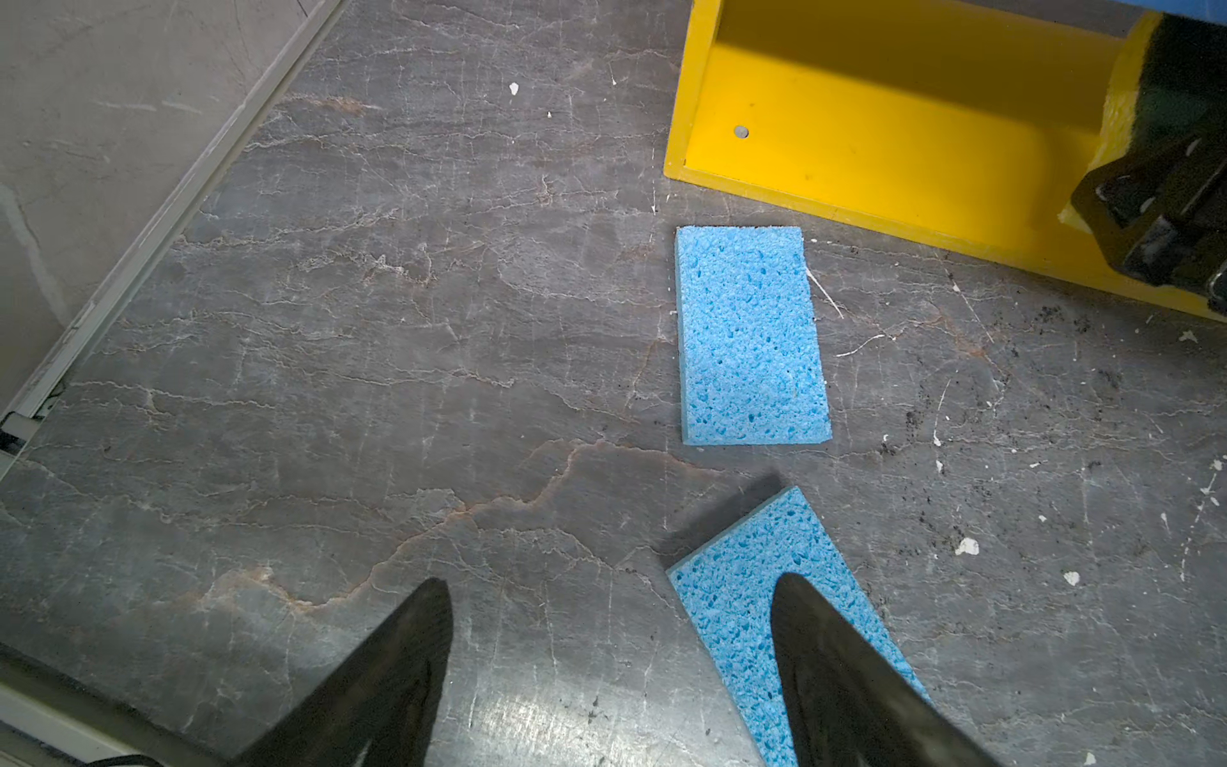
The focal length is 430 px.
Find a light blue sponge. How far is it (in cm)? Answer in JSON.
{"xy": [748, 333], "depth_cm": 24.0}
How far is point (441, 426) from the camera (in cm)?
23.3
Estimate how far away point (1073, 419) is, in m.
0.241
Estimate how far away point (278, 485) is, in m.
0.223
